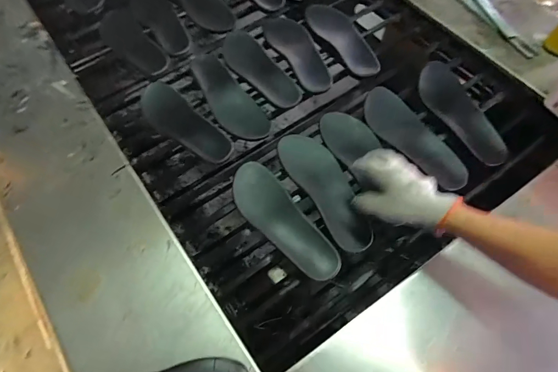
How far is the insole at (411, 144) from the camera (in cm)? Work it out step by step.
Endpoints: (367, 94), (460, 188)
Real size ~ 26.7 cm
Size in the image = sqrt((460 - 367)**2 + (188 - 94)**2) = 132 px
Focal length ~ 330 px
Depth = focal length * real size / size in the image = 330 * 26.7 / 132 = 66.8 cm
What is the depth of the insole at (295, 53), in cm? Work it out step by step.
Endpoints: (270, 18), (327, 90)
Real size ~ 21.5 cm
Size in the image = sqrt((327 - 270)**2 + (90 - 18)**2) = 92 px
Depth = focal length * real size / size in the image = 330 * 21.5 / 92 = 77.1 cm
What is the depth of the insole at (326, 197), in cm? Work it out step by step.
Endpoints: (289, 134), (368, 247)
Real size ~ 26.7 cm
Size in the image = sqrt((368 - 289)**2 + (247 - 134)**2) = 138 px
Depth = focal length * real size / size in the image = 330 * 26.7 / 138 = 63.8 cm
